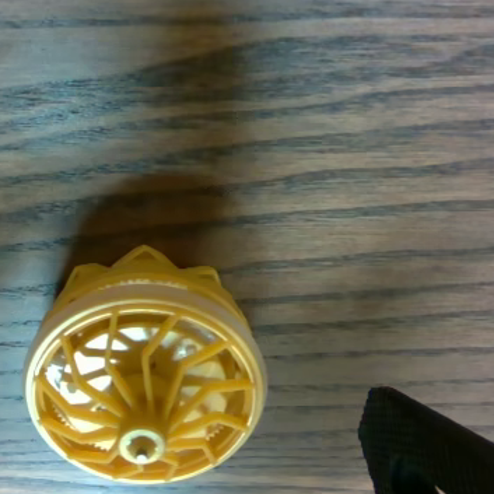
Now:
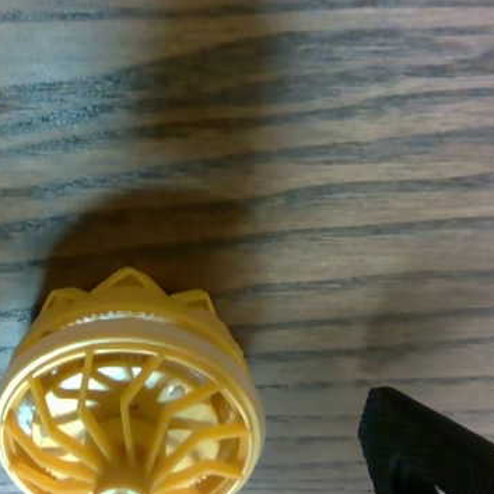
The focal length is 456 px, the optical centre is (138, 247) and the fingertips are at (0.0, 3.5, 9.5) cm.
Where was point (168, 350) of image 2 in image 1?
[183, 310]
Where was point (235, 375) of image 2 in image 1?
[241, 334]
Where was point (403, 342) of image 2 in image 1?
[389, 315]
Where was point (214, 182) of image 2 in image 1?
[221, 168]
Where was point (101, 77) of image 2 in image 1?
[124, 75]
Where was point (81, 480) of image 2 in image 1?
[106, 427]
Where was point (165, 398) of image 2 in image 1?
[179, 356]
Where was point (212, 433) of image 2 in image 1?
[220, 386]
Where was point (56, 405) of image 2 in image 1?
[83, 362]
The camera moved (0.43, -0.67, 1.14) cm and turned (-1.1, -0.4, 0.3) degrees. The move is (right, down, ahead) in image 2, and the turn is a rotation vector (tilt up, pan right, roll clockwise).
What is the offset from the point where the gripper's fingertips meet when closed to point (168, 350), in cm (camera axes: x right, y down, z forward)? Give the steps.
Match in image 1: (183, 310)
Lens distortion: small
Without the rotation = (183, 310) rotated by (1.1, 0.4, -0.3) degrees = (186, 301)
Disparity in y = 301 - 350 = -49 px
Pixels from centre = 301 - 247 = 54 px
Depth = (focal length · move down - pixels from centre · move ahead) / disparity = (456 · (-0.67) - 54 · 1.14) / (-49) = (-305.52 - 61.56) / (-49) = -367.08 / (-49) = 7.5 cm
Right of the camera = (x - centre x) · depth / focal length = (168 - 138) · 7.5 / 456 = 0.5 cm
Down from the camera = (y - centre y) · depth / focal length = (350 - 247) · 7.5 / 456 = 1.7 cm
From the fingertips = (right, down, depth) - fingertips = (0.5, 1.7, 7.5) - (0.0, 3.5, 9.5) = (0.5, -1.8, -2.0) cm
Between the fingers? no
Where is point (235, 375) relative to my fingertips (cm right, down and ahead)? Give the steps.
Match in image 1: (241, 334)
Lens distortion: small
Without the rotation = (241, 334) rotated by (1.1, 0.4, -0.3) degrees = (244, 325)
Disparity in y = 325 - 375 = -50 px
Pixels from centre = 325 - 247 = 78 px
Depth = (focal length · move down - pixels from centre · move ahead) / disparity = (456 · (-0.67) - 78 · 1.14) / (-50) = (-305.52 - 88.92) / (-50) = -394.44 / (-50) = 7.9 cm
Right of the camera = (x - centre x) · depth / focal length = (235 - 138) · 7.9 / 456 = 1.7 cm
Down from the camera = (y - centre y) · depth / focal length = (375 - 247) · 7.9 / 456 = 2.2 cm
From the fingertips = (right, down, depth) - fingertips = (1.7, 2.2, 7.9) - (0.0, 3.5, 9.5) = (1.7, -1.3, -1.6) cm
Between the fingers? maybe
